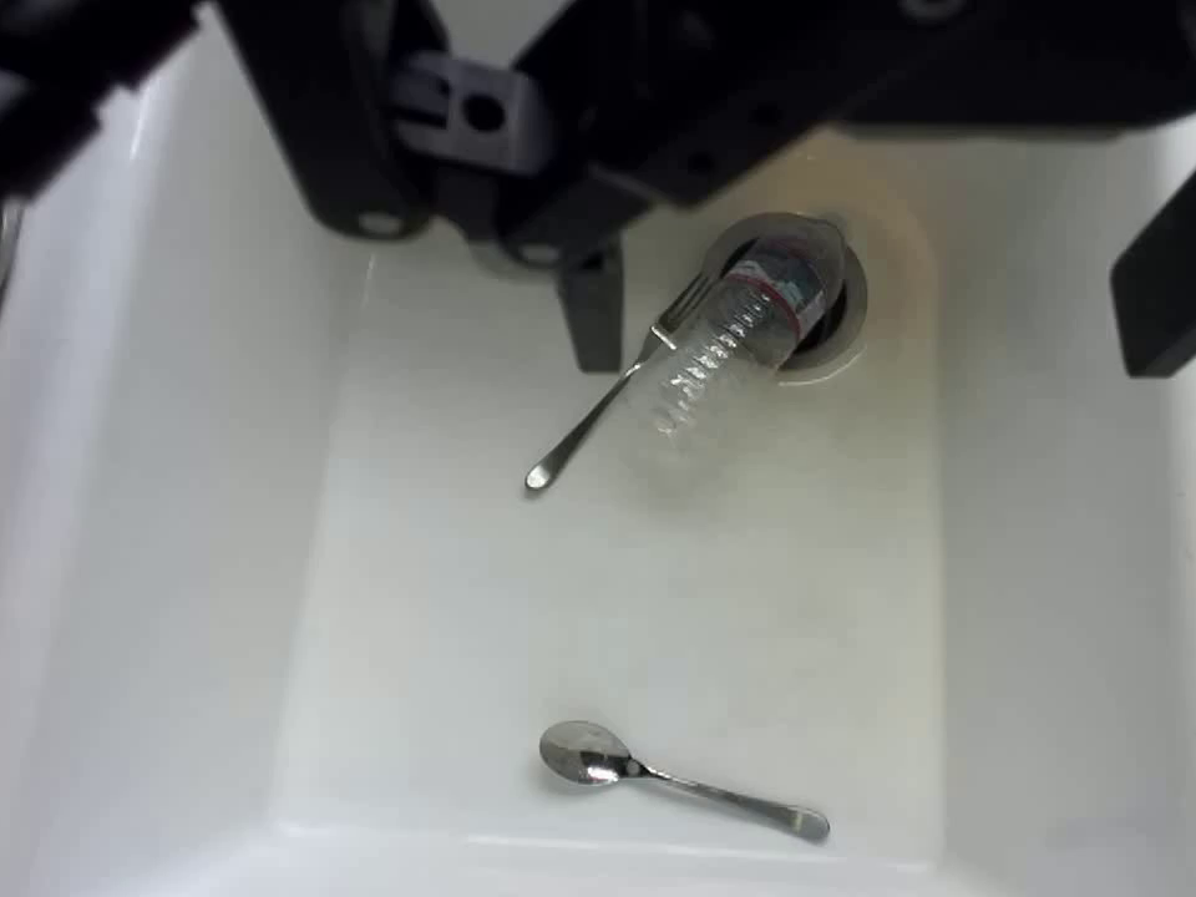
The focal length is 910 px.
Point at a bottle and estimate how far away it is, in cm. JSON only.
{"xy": [773, 294], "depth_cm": 31.6}
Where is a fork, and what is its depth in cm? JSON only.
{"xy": [652, 344], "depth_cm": 32.9}
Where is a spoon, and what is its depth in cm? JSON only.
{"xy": [607, 764], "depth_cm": 30.2}
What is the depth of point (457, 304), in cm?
33.1
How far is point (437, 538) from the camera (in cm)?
31.4
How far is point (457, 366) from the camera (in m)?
0.327
